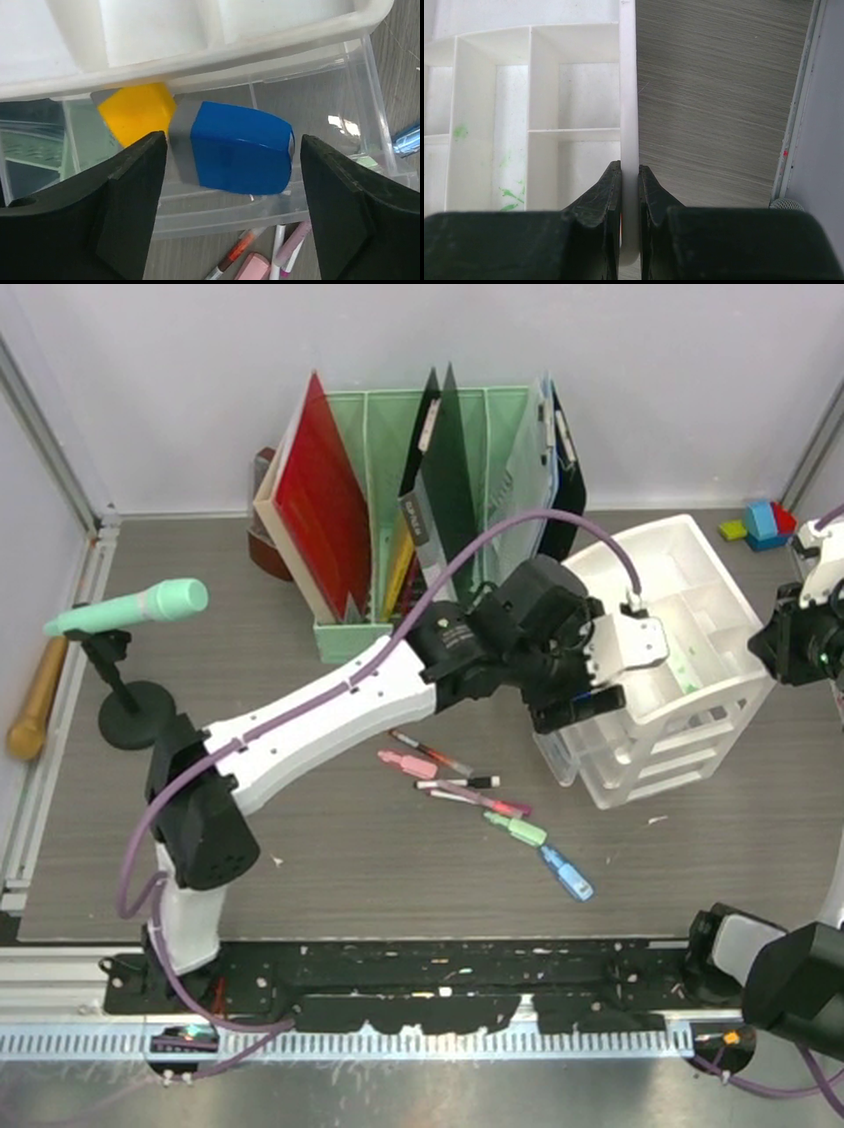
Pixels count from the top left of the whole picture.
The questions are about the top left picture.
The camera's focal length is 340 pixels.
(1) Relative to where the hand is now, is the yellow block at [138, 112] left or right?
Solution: That's left.
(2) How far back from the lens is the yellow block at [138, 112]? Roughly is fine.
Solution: I'd say 212 mm.
